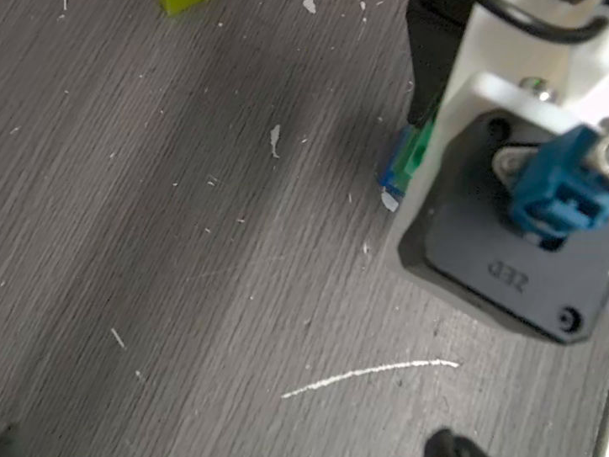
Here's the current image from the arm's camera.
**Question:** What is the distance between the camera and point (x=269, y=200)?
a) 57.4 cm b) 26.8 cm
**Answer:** b

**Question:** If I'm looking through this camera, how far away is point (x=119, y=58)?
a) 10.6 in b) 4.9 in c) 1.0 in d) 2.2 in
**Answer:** a

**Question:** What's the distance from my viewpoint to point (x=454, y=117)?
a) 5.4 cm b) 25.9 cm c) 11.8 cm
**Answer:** c

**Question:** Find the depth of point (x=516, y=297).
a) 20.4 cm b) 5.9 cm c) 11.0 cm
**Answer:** c

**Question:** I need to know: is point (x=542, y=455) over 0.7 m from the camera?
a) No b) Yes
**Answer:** a

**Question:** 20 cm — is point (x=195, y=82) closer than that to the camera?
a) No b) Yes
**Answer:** a

